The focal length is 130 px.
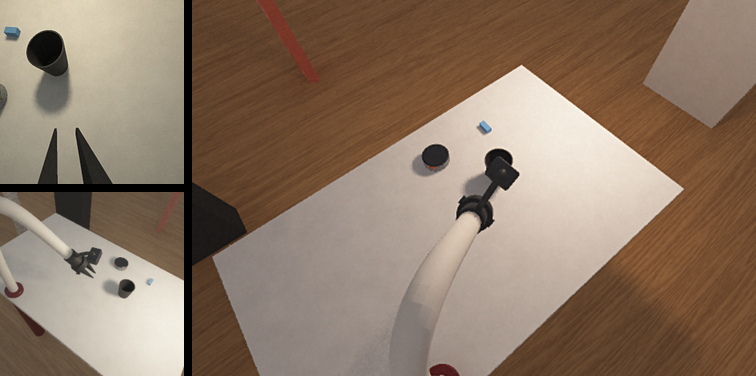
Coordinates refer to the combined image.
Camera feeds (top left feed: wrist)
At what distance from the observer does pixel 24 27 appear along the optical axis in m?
0.381

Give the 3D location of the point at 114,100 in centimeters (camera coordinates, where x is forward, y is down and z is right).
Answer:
(31.1, 2.3, 4.4)

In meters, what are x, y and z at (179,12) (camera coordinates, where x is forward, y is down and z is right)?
(0.351, -0.169, 0.180)

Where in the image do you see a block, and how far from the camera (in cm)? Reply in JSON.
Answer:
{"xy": [12, 31], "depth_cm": 35.9}

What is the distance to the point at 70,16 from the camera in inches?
14.76

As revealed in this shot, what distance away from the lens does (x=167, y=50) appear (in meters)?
0.331

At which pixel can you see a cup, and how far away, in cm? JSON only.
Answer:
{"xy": [48, 52], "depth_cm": 32.5}

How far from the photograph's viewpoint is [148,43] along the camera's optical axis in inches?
13.33

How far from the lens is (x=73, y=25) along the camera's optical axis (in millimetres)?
368

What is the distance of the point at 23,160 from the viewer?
0.287 meters

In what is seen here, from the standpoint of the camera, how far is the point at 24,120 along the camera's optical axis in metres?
0.312

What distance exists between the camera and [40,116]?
1.024 feet

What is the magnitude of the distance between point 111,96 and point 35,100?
187 millimetres
